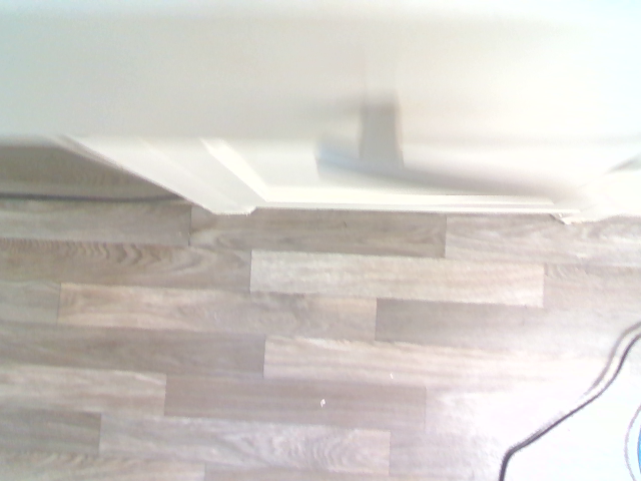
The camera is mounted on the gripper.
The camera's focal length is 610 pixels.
By my estimate, the wood-look floor near (299,350) is 93.7cm from the camera.
Looking through the camera, point (516,226) is about 92.4cm away.
Point (285,256) and the wood-look floor near (299,350) are 14.7cm apart.
From the lens, point (402,274) is about 93.2cm away.
Along the camera's viewing axis, point (285,256) is 94.4cm out.
Point (343,288) has a depth from the camera of 93.7cm.
From point (402,274) to point (103,374) it is 49.0cm.
